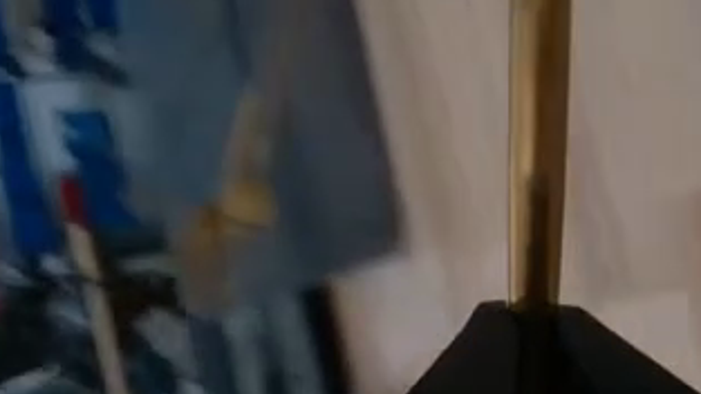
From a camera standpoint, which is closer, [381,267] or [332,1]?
[332,1]

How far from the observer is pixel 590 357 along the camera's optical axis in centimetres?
8.2

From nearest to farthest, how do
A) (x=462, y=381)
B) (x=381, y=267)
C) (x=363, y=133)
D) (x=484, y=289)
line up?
(x=462, y=381), (x=484, y=289), (x=363, y=133), (x=381, y=267)

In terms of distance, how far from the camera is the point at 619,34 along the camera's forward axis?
204 millimetres

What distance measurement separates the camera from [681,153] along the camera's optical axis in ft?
0.619

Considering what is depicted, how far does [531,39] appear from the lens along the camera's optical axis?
0.307 ft

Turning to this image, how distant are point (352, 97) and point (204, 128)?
0.120m

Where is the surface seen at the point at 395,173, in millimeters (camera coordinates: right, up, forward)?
(23, 11, 350)

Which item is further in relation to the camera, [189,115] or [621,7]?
[189,115]

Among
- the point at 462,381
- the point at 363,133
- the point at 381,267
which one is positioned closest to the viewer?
the point at 462,381

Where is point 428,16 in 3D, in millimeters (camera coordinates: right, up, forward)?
(33, 74, 300)

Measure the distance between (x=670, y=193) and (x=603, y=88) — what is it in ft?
0.130

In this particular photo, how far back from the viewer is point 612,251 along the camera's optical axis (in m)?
0.221

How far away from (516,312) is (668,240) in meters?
0.121

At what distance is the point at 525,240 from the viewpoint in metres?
0.097

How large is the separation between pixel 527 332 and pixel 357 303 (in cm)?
33.3

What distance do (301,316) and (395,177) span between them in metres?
0.154

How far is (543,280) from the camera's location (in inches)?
3.81

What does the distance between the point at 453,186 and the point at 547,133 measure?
21.1cm

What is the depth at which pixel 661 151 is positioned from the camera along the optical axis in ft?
0.641

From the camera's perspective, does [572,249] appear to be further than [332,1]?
No

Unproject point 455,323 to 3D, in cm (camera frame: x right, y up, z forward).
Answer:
(4.8, -5.7, 32.3)

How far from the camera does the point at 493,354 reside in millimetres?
83
